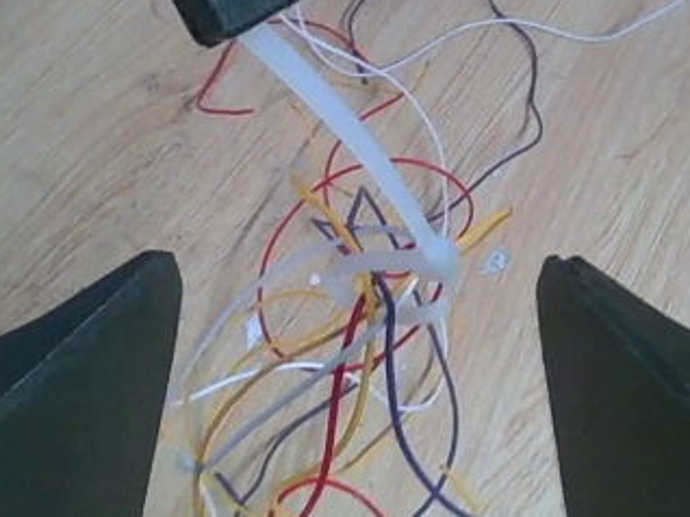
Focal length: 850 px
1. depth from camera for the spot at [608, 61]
45.4 cm
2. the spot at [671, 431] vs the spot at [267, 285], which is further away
the spot at [267, 285]
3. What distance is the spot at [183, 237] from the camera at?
37.7 cm
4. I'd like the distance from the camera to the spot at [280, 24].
42.8 cm
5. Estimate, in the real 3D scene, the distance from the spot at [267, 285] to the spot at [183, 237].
4.3 cm
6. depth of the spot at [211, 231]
38.0 cm
